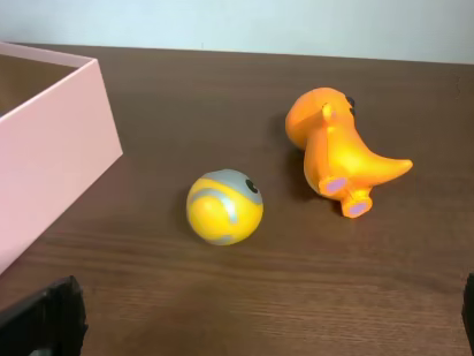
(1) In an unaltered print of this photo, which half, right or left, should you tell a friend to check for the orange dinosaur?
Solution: Right.
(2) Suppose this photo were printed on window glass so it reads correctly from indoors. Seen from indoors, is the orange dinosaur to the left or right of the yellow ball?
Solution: Right.
